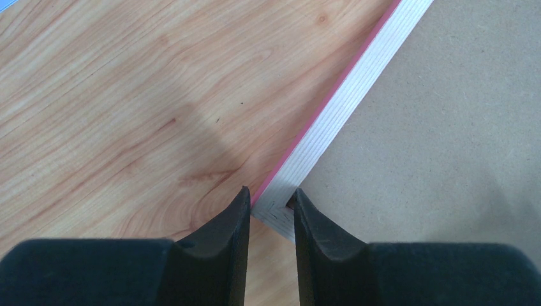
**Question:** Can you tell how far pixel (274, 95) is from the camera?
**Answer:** ~15.7 cm

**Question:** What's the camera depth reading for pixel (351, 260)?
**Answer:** ~4.3 cm

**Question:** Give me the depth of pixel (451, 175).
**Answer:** ~16.2 cm

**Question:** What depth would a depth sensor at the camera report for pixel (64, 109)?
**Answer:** ~14.7 cm

